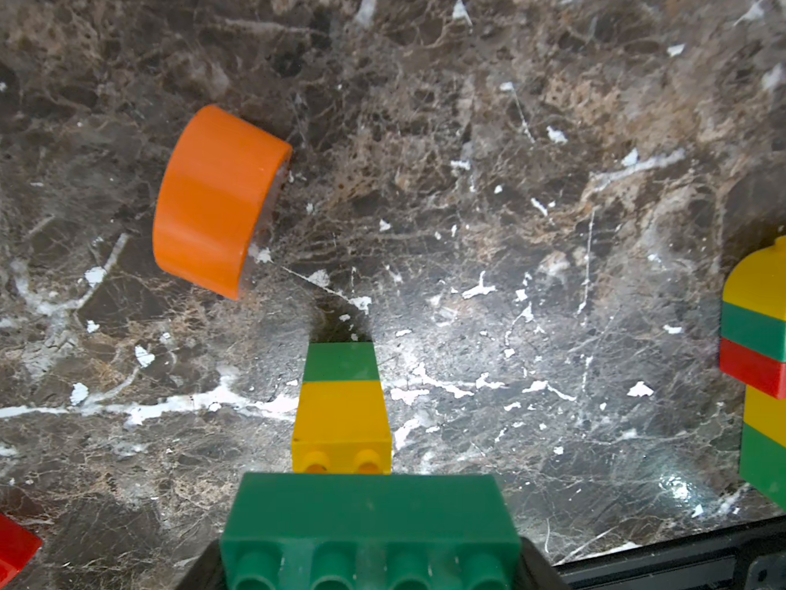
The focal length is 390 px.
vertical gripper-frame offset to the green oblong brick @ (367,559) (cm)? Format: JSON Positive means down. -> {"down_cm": -1.4}
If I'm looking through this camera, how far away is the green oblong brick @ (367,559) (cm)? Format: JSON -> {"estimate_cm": 8.1}
